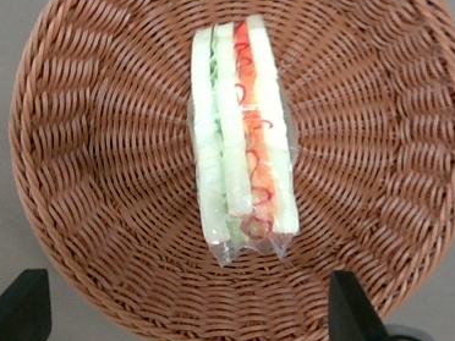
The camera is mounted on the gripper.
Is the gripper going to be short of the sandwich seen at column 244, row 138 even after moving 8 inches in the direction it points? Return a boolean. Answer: False
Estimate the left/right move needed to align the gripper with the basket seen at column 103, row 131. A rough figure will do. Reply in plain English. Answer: Maybe 3 inches left.
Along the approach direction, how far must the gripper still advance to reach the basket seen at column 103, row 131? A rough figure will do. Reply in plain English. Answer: Around 7 inches forward.
